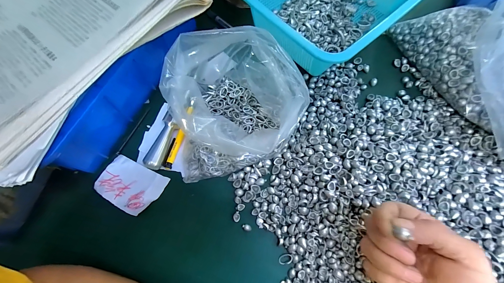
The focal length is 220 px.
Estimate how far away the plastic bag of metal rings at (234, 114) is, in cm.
26.2
